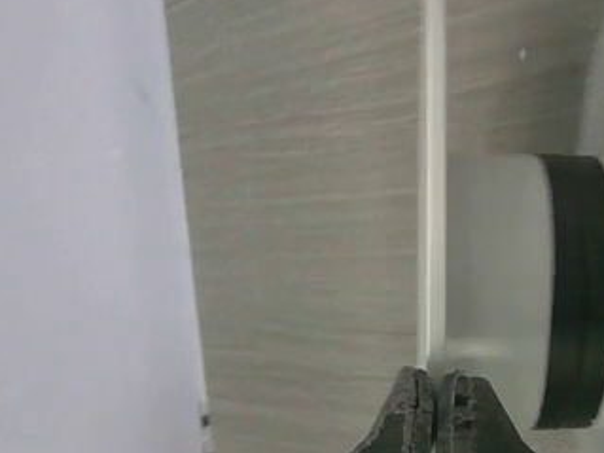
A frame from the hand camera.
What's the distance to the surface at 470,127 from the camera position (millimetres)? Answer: 371 millimetres
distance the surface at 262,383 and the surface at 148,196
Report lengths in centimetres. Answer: 20.1 centimetres
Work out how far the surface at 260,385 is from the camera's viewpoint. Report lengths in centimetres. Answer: 52.8 centimetres
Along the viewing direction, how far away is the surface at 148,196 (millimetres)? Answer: 659 millimetres
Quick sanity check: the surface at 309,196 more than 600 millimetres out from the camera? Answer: nope
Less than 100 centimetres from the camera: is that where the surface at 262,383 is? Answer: yep
